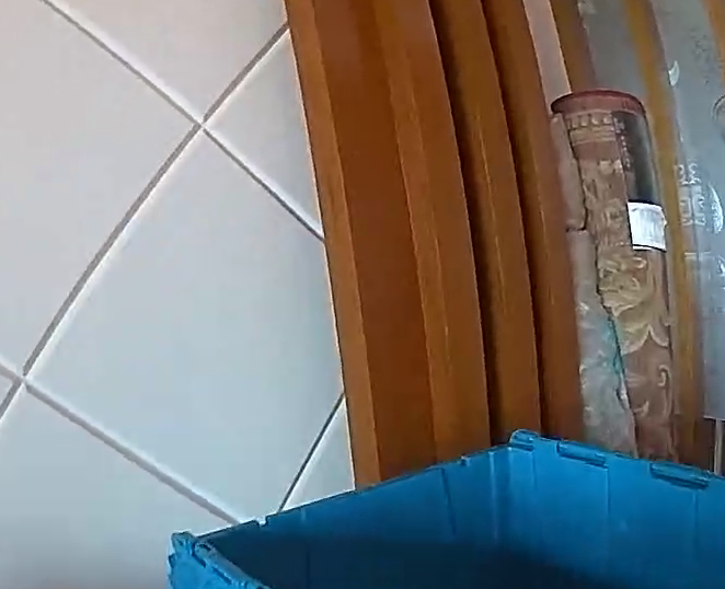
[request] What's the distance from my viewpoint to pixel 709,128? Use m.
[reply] 1.416 meters, roughly.
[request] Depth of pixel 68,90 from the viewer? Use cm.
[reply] Its depth is about 76.5 centimeters.
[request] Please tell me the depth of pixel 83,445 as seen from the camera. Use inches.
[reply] It's 29.1 inches away.
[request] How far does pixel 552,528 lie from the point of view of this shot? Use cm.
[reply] 64.0 centimeters.
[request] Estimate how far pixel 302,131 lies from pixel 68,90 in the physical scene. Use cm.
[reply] Just about 35.3 centimeters.
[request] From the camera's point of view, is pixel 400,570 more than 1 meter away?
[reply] No.
